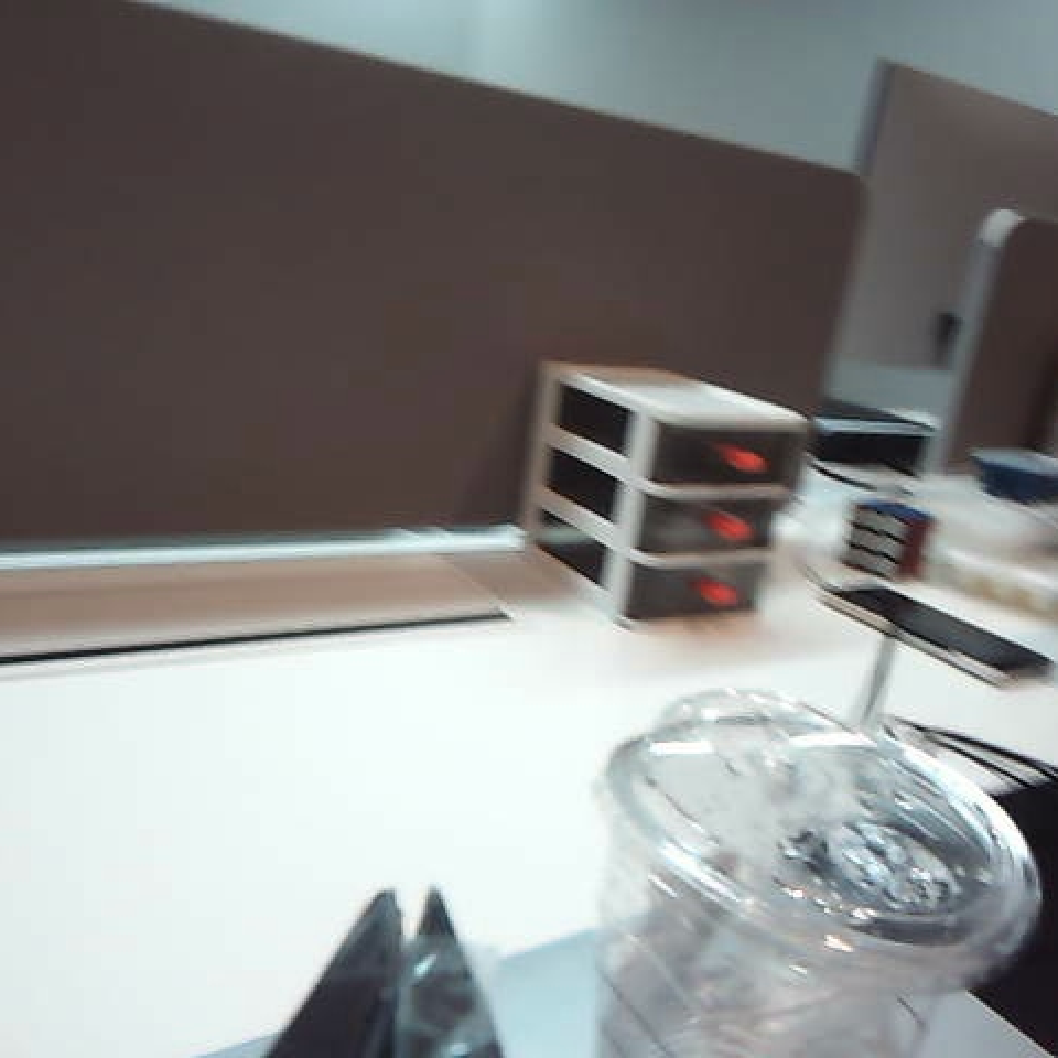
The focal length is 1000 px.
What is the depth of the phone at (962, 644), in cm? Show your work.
True size ≈ 16.2 cm
Edge pixels: (832, 588), (1035, 676)
Apparent size = √((1035 − 832)² + (676 − 588)²) = 221 px
Distance = focal length × true size / apparent size = 1000 × 16.2 / 221 = 73.3 cm
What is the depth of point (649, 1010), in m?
0.22
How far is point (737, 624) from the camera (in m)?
0.74
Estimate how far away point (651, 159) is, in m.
0.75
